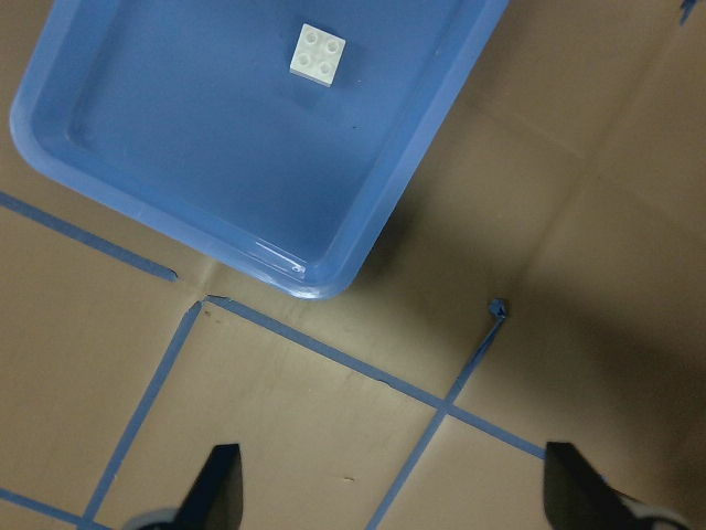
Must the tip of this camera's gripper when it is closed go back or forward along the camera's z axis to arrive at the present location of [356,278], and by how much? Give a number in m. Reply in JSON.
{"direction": "forward", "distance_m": 0.275}

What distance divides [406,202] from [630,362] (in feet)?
0.884

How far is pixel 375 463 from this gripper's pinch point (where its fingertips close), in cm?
34.0

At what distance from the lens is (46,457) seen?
0.436 m

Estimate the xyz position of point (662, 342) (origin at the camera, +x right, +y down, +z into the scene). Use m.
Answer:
(0.292, 0.072, 0.486)

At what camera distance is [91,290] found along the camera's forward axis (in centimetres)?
41.0

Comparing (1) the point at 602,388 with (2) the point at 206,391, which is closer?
(2) the point at 206,391

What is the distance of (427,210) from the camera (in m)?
0.430

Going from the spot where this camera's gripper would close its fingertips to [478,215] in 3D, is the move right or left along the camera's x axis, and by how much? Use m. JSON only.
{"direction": "right", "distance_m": 0.092}

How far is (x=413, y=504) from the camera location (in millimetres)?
491

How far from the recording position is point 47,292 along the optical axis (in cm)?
40.6

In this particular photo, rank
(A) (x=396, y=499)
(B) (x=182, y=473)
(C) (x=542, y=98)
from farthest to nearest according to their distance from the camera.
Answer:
(A) (x=396, y=499), (B) (x=182, y=473), (C) (x=542, y=98)

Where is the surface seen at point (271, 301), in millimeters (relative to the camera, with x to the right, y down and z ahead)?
(-71, 29, 431)

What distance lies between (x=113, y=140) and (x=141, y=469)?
0.281m

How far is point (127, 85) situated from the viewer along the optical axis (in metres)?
0.380

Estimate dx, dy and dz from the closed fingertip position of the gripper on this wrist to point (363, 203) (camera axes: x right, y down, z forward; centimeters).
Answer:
(-0.6, -10.9, 25.5)

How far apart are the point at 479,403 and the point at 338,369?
5.42 inches

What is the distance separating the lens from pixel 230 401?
17.55 inches

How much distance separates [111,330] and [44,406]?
89 mm

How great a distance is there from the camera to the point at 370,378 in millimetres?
457

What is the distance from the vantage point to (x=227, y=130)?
0.396 m

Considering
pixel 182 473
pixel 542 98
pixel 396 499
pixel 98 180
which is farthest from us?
pixel 396 499

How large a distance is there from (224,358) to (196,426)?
0.068 meters

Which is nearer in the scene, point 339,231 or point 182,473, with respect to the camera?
point 339,231

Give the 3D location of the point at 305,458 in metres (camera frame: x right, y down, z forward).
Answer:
(-0.046, 0.175, 0.467)

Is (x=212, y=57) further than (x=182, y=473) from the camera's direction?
No

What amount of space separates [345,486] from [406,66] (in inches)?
14.70
